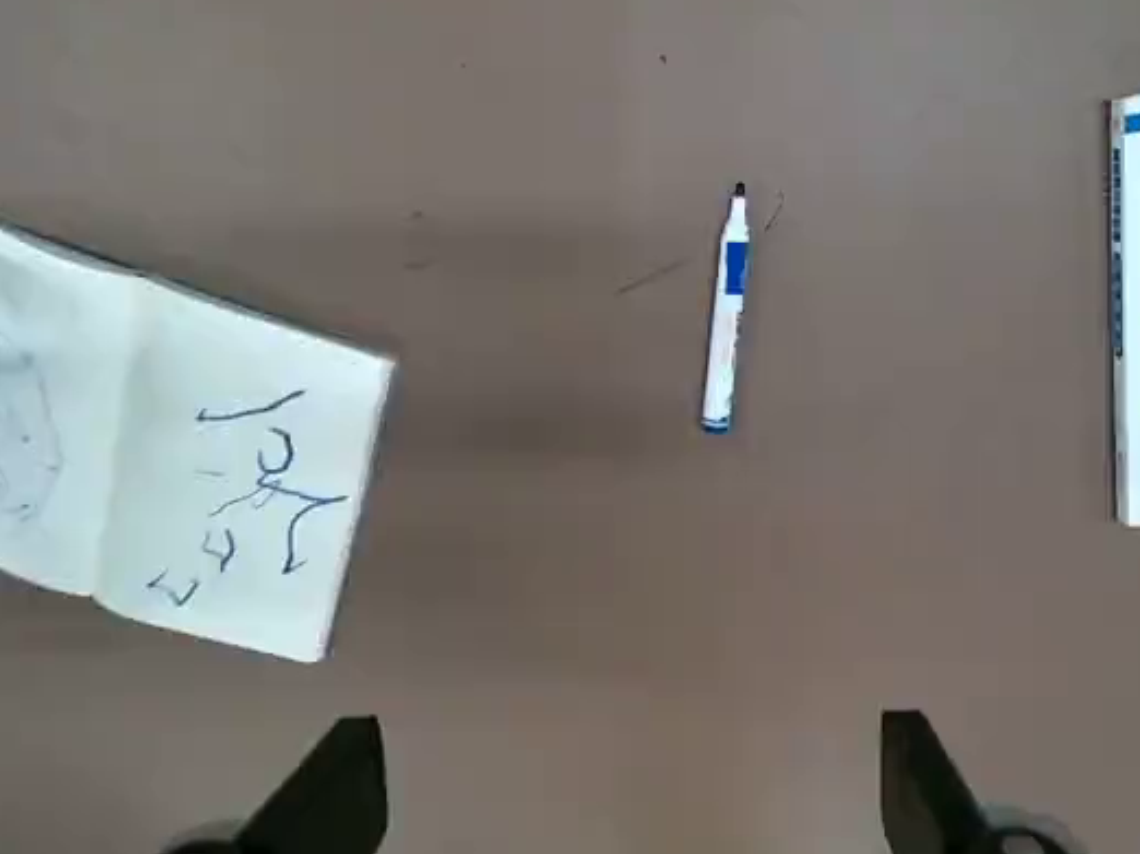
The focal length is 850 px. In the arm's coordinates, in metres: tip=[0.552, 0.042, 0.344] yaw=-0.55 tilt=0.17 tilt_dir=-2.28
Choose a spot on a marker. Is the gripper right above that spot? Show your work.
Marker: at (723, 319)
Where the gripper would land: (689, 348)
Offset right in the picture: about 0.019 m
Offset up in the picture: about 0.019 m
Picture right, in the arm's axes = (cos(yaw), sin(yaw)) = (cos(-0.55), sin(-0.55)) = (0.853, -0.523)
Picture up, in the arm's axes = (-sin(yaw), cos(yaw)) = (0.523, 0.853)
Move = offset right * picture right + offset up * picture up = 0.019 * (0.853, -0.523) + 0.019 * (0.523, 0.853) = (0.026, 0.006) m
Goal = tip + move = (0.552, 0.042) + (0.026, 0.006) = (0.578, 0.048) m
Distance to move = sqrt(0.026^2 + 0.006^2) = 0.027 m
Lined up (within 0.02 m)? 0.027 >= 0.02, so no
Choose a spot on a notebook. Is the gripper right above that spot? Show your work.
Notebook: at (182, 472)
Where the gripper would land: (689, 348)
Offset right in the picture: about -0.301 m
Offset up in the picture: about -0.072 m
Picture right, in the arm's axes = (cos(yaw), sin(yaw)) = (cos(-0.55), sin(-0.55)) = (0.853, -0.523)
Picture up, in the arm's axes = (-sin(yaw), cos(yaw)) = (0.523, 0.853)
Move = offset right * picture right + offset up * picture up = -0.301 * (0.853, -0.523) + (-0.072) * (0.523, 0.853) = (-0.294, 0.096) m
Goal = tip + move = (0.552, 0.042) + (-0.294, 0.096) = (0.258, 0.138) m
Distance to move = sqrt((-0.294)^2 + 0.096^2) = 0.309 m
Lined up (within 0.02 m)? 0.309 >= 0.02, so no
